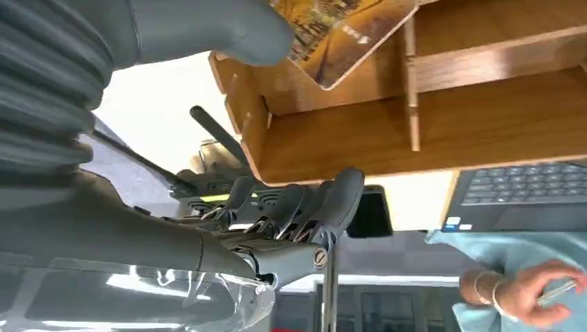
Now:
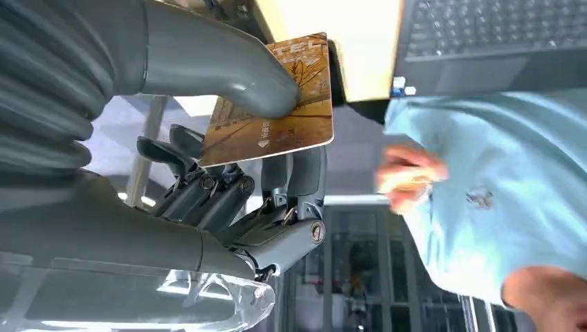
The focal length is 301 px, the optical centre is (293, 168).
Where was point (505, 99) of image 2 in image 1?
[578, 235]
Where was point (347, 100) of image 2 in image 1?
[393, 229]
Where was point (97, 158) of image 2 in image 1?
hidden
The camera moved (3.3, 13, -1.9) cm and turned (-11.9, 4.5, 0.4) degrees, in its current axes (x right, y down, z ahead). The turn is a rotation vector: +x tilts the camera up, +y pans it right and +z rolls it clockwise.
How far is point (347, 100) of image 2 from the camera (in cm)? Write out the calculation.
In image 1: (393, 229)
Lens distortion: small
With the camera's turn undone = (393, 229) rotated by (11.9, -4.5, -0.4) degrees = (366, 164)
Disparity in y = 164 - 100 = 64 px
Pixels from centre = 164 - 168 = -4 px
Depth = (focal length * move down - pixels from centre * move ahead) / disparity = (301 * 13 - (-4) * (-1.9)) / 64 = (3913 - 7.6) / 64 = 3905.4 / 64 = 61.0 cm
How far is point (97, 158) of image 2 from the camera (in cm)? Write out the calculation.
In image 1: hidden, so can't triangulate
Depth by eye: about 276.2 cm
